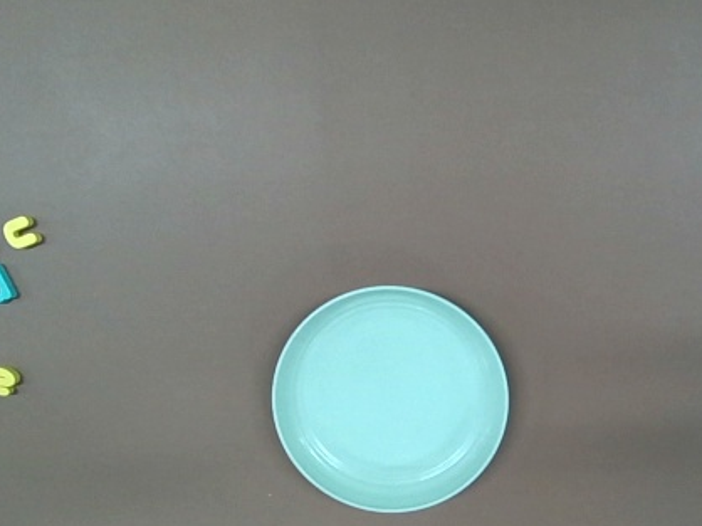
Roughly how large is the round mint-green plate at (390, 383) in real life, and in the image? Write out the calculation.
Real size ≈ 19.9 cm
Opposite edges: (272, 399), (508, 399)
Apparent size = 508 − 272 = 236 px
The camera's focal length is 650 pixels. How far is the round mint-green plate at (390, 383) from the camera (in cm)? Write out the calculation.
Depth = focal length × real size ÷ apparent size = 650 × 19.9 ÷ 236 = 54.8 cm
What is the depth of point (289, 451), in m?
0.56
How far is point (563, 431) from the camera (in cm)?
57.7
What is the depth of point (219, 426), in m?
0.58
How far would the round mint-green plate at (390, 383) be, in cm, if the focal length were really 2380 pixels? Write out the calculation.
Depth = focal length × real size ÷ apparent size = 2380 × 19.9 ÷ 236 = 200.7 cm
